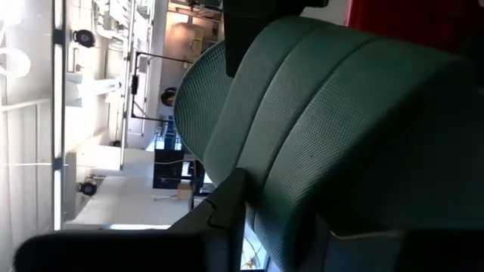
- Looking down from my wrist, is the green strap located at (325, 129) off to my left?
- no
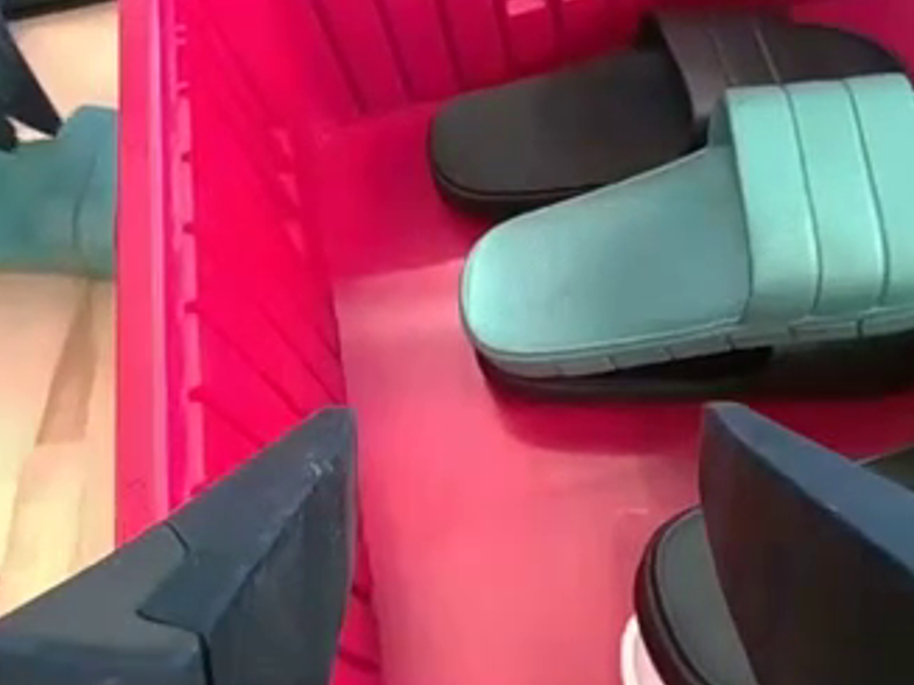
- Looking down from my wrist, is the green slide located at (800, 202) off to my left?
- no
